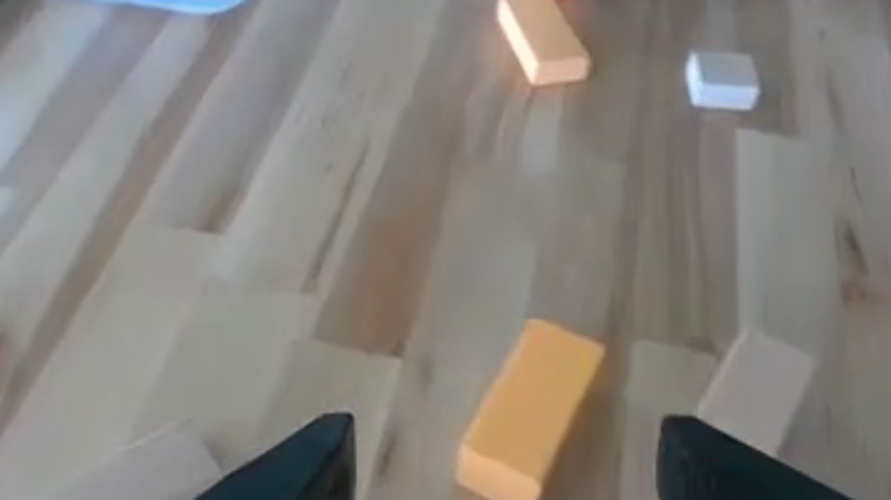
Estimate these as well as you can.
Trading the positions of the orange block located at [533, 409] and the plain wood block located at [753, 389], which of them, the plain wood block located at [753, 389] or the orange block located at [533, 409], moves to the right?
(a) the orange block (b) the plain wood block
a
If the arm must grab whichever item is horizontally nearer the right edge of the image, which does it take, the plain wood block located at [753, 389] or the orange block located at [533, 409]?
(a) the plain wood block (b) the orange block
a
